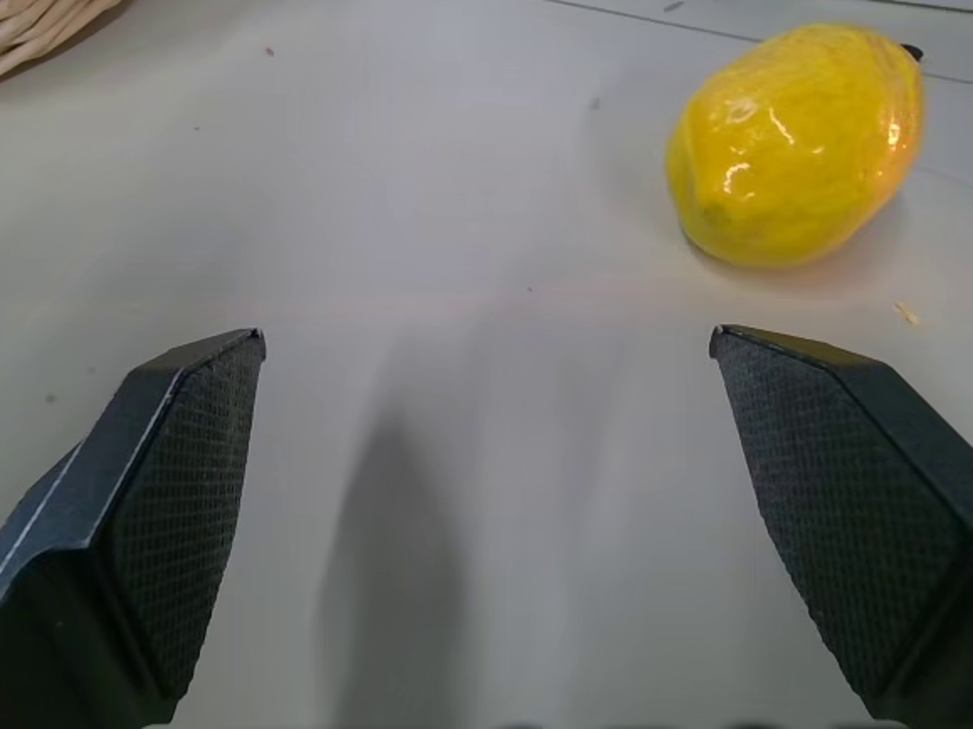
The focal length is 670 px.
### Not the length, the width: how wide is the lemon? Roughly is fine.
52 millimetres, roughly.

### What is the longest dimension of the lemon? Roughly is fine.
Probably 74 millimetres.

